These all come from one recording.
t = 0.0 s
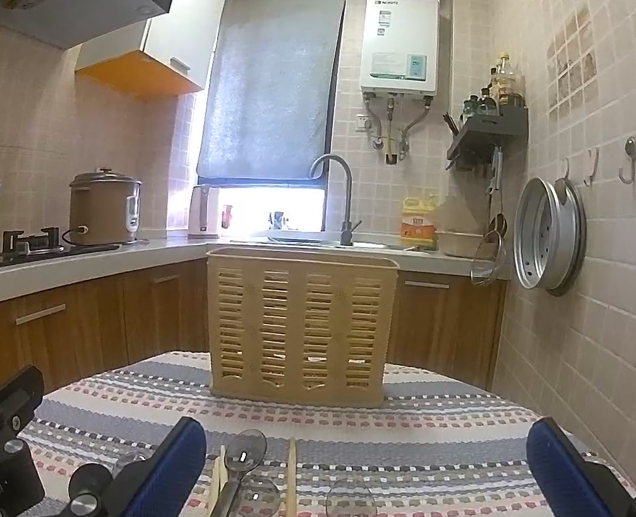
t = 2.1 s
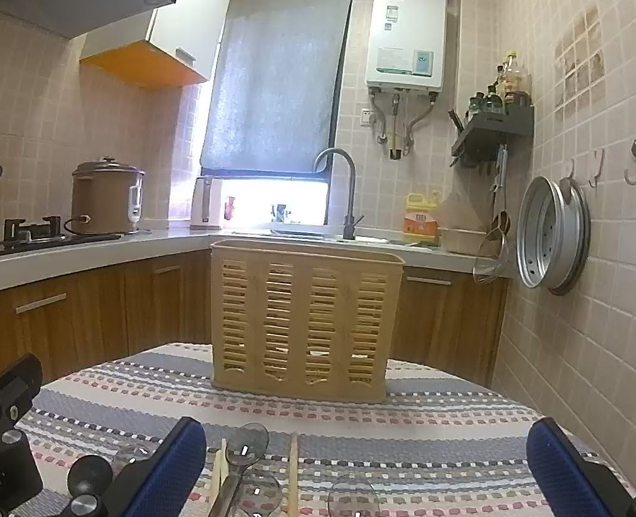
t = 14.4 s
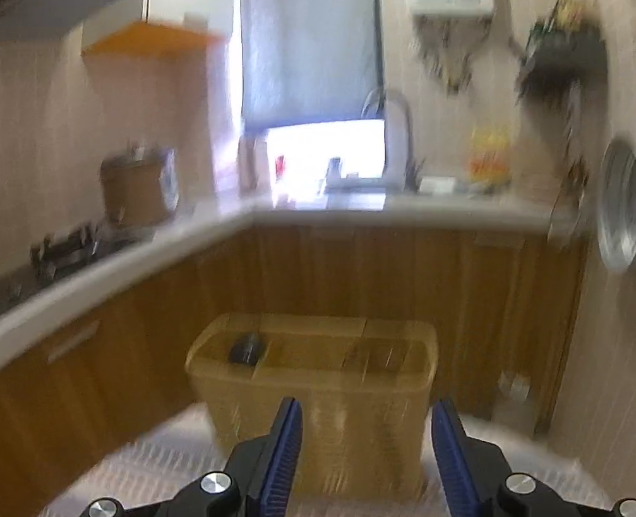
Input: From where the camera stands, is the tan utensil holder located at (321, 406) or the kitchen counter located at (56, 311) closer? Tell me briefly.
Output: Should be the tan utensil holder.
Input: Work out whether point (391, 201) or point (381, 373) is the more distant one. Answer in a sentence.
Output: The more distant is point (391, 201).
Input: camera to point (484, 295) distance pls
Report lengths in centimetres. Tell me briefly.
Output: Somewhere near 107.5 cm.
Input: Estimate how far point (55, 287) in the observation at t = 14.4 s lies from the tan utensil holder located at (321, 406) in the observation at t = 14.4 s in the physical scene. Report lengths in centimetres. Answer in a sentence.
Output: It's about 68.8 cm.
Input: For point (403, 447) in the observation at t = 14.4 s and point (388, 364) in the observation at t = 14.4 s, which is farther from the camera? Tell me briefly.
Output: Farther: point (388, 364) in the observation at t = 14.4 s
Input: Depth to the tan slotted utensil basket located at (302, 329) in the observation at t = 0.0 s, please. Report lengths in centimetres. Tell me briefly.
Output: About 36.4 cm from the camera.
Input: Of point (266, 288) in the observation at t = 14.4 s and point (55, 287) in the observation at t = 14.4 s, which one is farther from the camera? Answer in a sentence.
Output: I'd go with point (266, 288) in the observation at t = 14.4 s.
